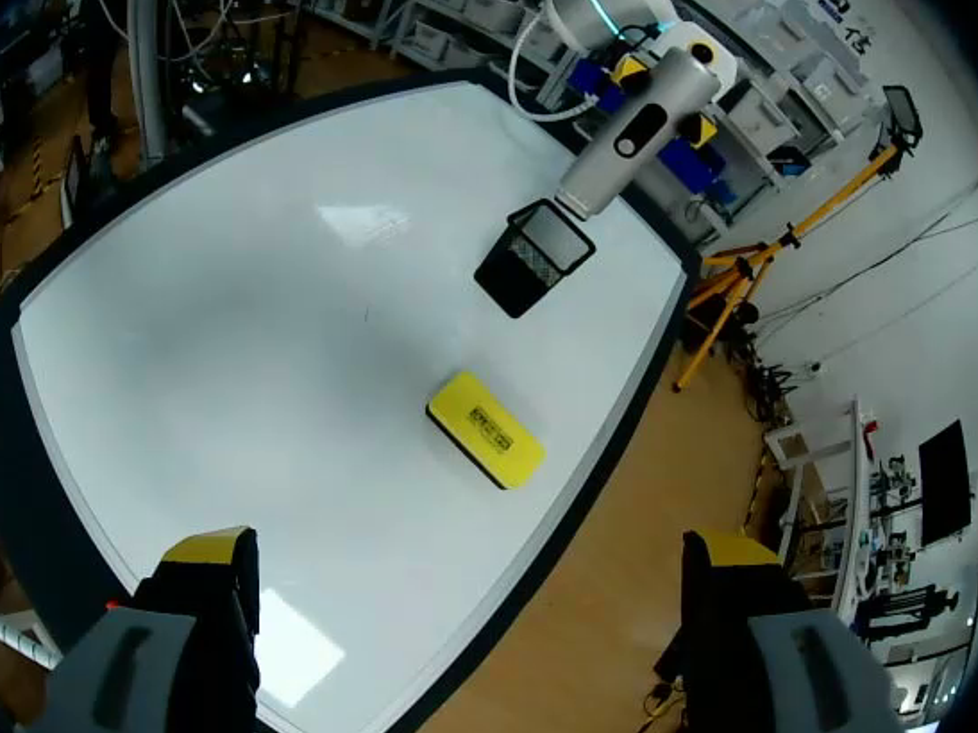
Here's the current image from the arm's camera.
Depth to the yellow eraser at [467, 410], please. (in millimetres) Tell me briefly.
The distance from the camera to the yellow eraser at [467, 410] is 324 millimetres.
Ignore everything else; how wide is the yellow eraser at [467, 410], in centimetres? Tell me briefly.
A grasp on the yellow eraser at [467, 410] requires a jaw opening of about 5.1 centimetres.
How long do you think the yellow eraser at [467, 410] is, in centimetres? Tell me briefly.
The estimated length of the yellow eraser at [467, 410] is 10.9 centimetres.
